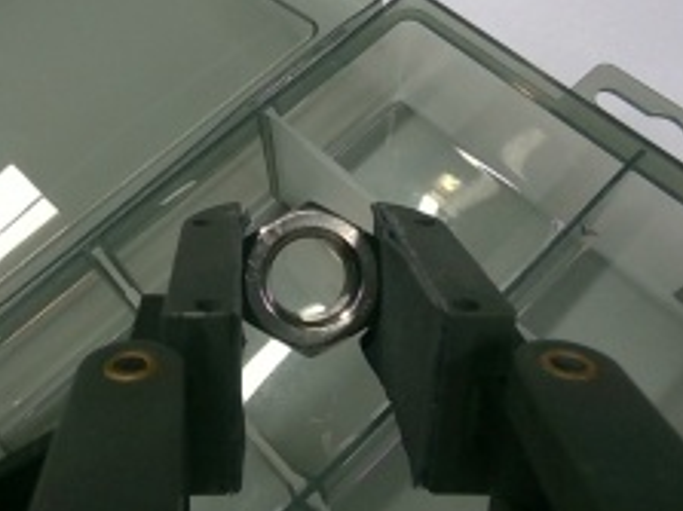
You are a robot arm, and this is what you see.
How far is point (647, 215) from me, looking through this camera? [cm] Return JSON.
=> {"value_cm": 15.4}
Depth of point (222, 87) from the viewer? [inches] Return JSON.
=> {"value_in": 7.5}
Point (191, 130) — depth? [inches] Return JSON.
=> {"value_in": 7.3}
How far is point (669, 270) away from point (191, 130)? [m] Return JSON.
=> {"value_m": 0.125}
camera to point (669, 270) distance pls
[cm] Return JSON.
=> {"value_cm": 16.3}
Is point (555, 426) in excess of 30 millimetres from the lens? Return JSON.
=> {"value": true}
